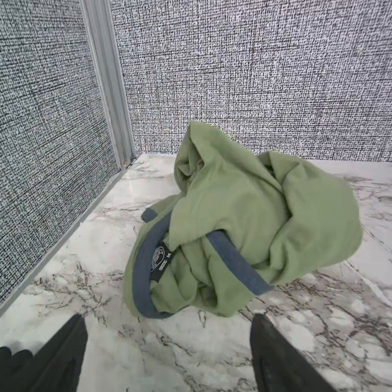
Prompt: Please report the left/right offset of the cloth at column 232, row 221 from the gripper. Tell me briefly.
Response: 6 centimeters right, approximately.

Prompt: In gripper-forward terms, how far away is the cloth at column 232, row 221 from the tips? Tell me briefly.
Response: Close to 9 centimeters.

